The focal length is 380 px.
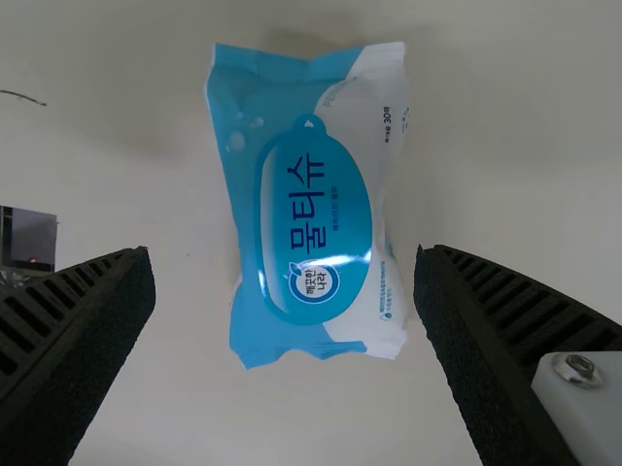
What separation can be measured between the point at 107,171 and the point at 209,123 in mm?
58

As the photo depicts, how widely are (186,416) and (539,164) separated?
9.69 inches

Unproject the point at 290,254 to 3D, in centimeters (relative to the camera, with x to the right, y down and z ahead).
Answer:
(-0.8, 0.9, 14.7)

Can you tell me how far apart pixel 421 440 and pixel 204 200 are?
19.3 centimetres

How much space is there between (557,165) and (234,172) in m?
0.176

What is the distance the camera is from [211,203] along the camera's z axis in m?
0.201

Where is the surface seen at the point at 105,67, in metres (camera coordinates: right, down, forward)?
(-0.102, -0.082, 0.186)

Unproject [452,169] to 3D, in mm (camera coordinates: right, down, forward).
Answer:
(76, -34, 205)

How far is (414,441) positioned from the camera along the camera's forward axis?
232mm

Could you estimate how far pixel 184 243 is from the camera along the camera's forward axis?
204mm

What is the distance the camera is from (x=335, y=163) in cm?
14.5

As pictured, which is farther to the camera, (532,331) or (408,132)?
(408,132)

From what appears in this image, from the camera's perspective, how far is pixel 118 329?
0.302ft

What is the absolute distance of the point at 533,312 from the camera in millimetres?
80

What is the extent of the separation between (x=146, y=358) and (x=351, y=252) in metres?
0.142

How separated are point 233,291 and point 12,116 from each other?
0.464 feet

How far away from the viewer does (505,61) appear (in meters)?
0.197

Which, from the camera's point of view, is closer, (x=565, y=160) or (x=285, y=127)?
(x=285, y=127)

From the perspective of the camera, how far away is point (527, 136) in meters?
0.205

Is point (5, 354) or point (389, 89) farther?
point (389, 89)

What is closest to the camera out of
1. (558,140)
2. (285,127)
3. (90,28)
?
(285,127)

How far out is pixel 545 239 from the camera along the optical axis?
21.5 centimetres

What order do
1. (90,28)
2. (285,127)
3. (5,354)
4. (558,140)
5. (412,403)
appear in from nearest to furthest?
(5,354) < (285,127) < (90,28) < (558,140) < (412,403)
